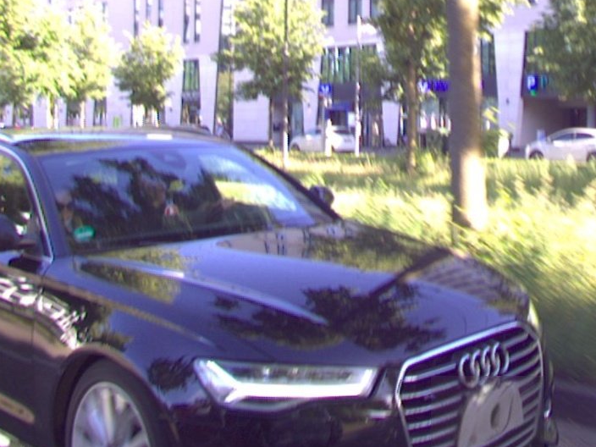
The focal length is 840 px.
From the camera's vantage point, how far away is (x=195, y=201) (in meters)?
5.31

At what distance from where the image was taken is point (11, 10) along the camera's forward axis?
4154 centimetres

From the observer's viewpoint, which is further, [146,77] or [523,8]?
[146,77]

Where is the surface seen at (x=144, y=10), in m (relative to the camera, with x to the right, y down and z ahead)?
(-13.70, -18.57, 76.11)

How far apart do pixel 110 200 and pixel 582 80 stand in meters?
26.3

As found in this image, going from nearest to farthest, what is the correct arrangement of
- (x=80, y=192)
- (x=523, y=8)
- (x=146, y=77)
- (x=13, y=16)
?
(x=80, y=192), (x=523, y=8), (x=13, y=16), (x=146, y=77)

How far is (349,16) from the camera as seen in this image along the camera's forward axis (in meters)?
57.3

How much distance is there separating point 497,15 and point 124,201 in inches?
631

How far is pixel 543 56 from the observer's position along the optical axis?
2814cm

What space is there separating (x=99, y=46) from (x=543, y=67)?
36.5 meters

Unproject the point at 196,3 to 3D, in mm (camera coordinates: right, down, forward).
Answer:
(-8476, -17909, 70758)

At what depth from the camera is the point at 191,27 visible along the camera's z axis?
7082 cm

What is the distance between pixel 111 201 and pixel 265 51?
123 ft

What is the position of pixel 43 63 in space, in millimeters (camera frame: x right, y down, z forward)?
(-10357, -6415, 35613)

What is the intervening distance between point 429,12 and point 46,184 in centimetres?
1520

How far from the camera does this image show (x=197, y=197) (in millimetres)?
5345

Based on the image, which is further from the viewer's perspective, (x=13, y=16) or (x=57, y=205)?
(x=13, y=16)

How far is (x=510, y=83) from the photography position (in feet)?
156

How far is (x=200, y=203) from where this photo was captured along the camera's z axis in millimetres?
5322

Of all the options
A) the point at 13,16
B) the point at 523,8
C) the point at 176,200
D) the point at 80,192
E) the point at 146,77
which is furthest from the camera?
the point at 146,77

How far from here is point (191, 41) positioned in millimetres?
70881

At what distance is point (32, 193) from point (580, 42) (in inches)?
993
